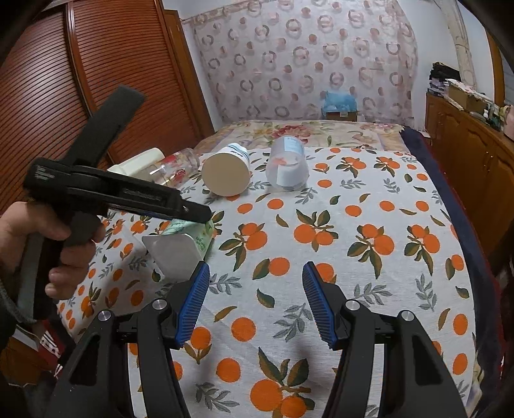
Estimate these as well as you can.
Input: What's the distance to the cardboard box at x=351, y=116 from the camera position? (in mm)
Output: ~1547 mm.
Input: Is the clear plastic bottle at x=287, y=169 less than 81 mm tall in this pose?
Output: Yes.
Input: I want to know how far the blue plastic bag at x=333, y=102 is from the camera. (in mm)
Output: ~1627 mm.
